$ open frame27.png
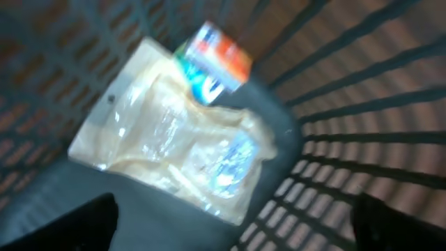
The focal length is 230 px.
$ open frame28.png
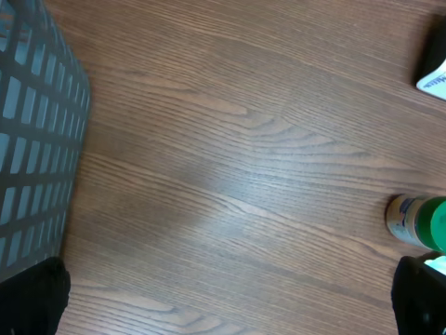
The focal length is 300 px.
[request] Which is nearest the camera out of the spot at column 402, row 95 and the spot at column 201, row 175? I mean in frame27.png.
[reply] the spot at column 402, row 95
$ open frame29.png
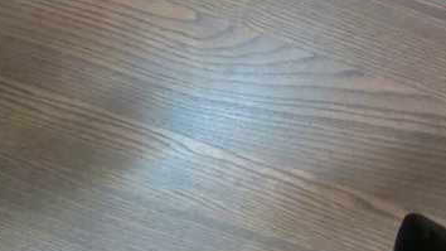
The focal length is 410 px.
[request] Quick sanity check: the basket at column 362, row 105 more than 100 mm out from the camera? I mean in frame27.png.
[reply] yes
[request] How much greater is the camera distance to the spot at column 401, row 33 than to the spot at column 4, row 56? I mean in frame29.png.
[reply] around 99 mm
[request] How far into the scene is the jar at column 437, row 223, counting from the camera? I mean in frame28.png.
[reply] around 348 mm
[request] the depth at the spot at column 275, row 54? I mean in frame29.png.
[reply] around 430 mm
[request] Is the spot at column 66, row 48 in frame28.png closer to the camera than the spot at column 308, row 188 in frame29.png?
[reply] yes
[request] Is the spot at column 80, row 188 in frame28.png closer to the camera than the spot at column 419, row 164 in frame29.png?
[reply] yes
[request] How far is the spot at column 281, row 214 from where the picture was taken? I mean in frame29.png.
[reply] around 439 mm
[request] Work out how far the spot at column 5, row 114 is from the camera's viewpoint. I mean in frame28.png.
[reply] around 177 mm
